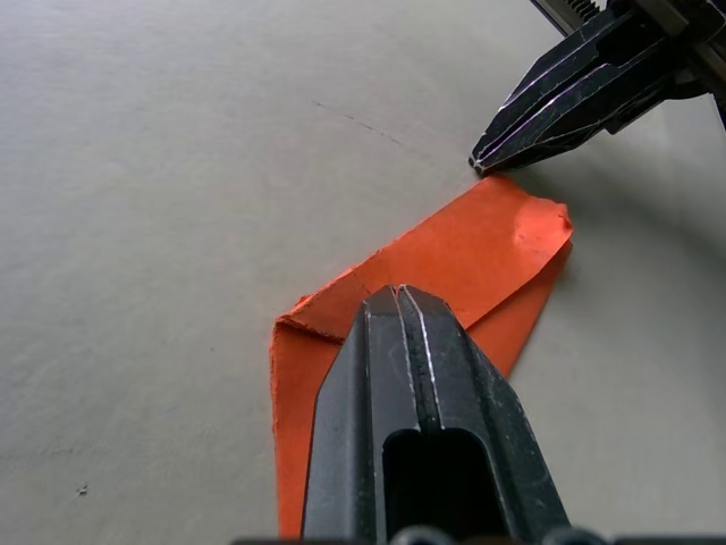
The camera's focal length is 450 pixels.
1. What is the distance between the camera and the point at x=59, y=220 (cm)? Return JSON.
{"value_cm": 9.0}
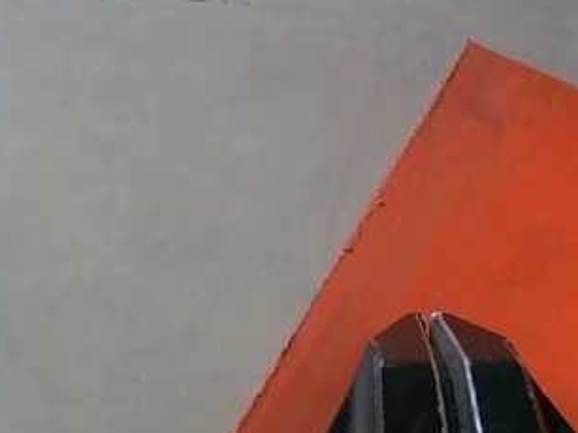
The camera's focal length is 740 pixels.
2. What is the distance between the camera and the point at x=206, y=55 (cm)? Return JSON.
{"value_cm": 16.9}
